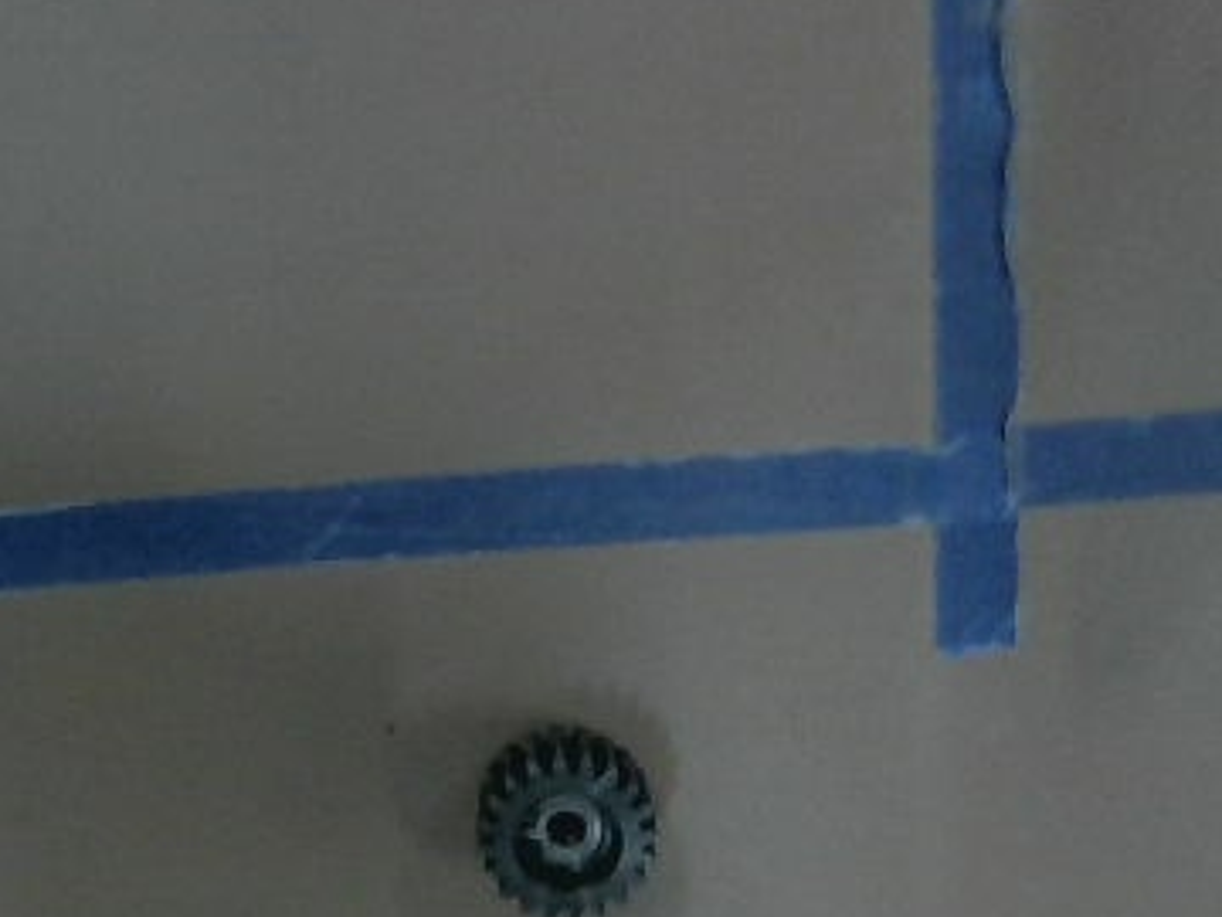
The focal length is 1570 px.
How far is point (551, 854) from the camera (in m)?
0.192
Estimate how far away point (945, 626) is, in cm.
19.2
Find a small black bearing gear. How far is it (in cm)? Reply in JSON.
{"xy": [568, 803], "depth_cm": 19.1}
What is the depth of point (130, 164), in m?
0.181
